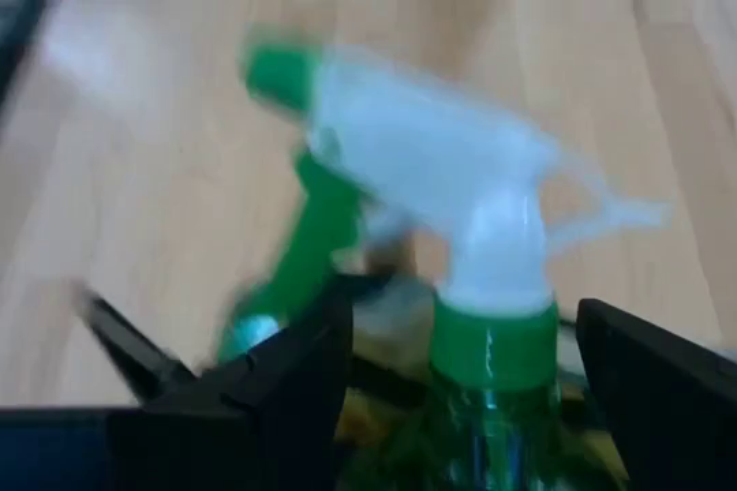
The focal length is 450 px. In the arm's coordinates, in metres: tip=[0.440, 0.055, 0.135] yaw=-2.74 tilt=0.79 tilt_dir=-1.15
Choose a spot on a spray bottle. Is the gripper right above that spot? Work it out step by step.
Spray bottle: at (493, 408)
Spot straight below the gripper: (472, 318)
Gap right in the picture ≈ 0.003 m
Gap up in the picture ≈ -0.022 m
Picture right, in the arm's axes = (cos(yaw), sin(yaw)) = (cos(-2.74), sin(-2.74)) = (-0.920, -0.391)
Picture up, in the arm's axes = (-sin(yaw), cos(yaw)) = (0.391, -0.920)
Move = gap right × picture right + gap up × picture up = 0.003 × (-0.920, -0.391) + (-0.022) × (0.391, -0.920) = (-0.011, 0.019) m
New position = tip + move = (0.440, 0.055) + (-0.011, 0.019) = (0.429, 0.074) m
Distance to move = √((-0.011)² + 0.019²) = 0.022 m
Lined up (within 0.02 m)? 0.022 ≥ 0.02, so no
